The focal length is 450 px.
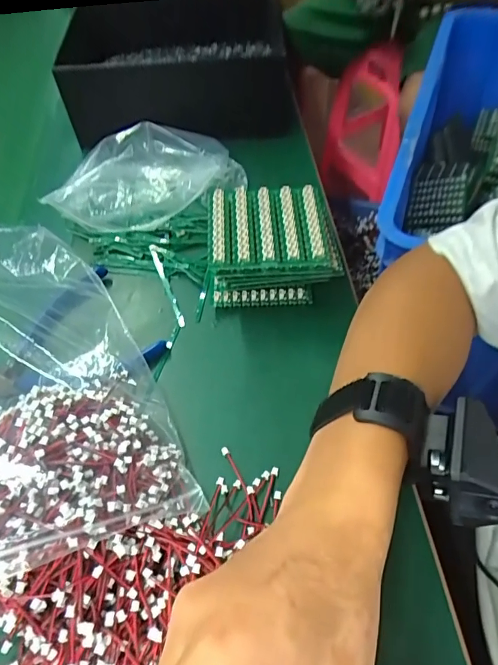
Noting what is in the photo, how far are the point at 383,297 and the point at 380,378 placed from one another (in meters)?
0.119

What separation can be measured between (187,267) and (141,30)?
591 mm

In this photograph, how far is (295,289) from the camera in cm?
36.0

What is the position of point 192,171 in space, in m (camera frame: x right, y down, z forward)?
(-0.053, -0.152, 0.423)

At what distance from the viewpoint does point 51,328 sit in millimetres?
323

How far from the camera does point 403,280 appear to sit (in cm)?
34.3

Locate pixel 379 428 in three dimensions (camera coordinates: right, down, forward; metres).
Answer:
(0.064, 0.047, 0.221)

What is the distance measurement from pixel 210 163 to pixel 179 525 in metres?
0.309

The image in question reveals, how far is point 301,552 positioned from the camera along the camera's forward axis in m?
0.182

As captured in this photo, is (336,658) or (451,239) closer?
(336,658)

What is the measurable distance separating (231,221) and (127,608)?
0.865 ft

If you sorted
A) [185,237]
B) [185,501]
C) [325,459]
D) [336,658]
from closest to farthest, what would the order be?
[336,658]
[325,459]
[185,501]
[185,237]

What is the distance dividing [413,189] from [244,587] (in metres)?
0.688

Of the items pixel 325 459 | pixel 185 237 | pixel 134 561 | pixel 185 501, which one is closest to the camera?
pixel 325 459

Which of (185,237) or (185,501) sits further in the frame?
(185,237)

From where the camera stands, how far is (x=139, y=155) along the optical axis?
0.424 m

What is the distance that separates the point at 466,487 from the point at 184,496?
0.159 metres

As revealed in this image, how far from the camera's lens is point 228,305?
36.5cm

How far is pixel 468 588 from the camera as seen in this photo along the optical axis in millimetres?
352

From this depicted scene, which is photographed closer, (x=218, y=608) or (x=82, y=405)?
(x=218, y=608)

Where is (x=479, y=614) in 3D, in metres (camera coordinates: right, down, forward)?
(0.178, 0.218, 0.345)

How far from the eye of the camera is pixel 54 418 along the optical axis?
27.0cm

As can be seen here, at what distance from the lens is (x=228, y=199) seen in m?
0.365
